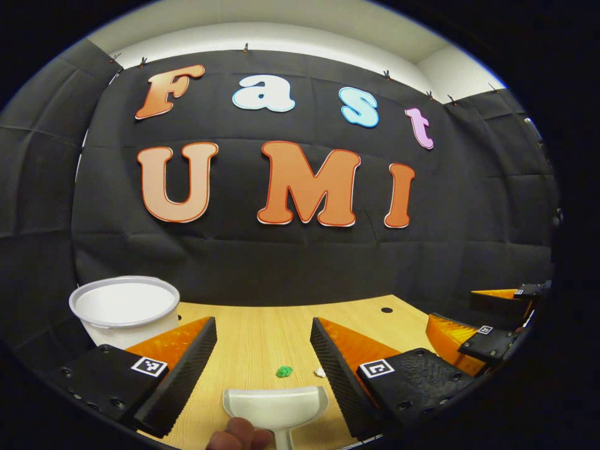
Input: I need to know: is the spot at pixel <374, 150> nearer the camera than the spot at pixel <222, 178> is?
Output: No
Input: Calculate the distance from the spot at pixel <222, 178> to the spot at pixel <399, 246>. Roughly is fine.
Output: 29 inches
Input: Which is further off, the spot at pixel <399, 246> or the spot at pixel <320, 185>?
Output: The spot at pixel <399, 246>
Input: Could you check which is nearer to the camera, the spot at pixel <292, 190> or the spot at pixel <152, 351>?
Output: The spot at pixel <152, 351>
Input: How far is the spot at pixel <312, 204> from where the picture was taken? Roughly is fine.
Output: 24 inches
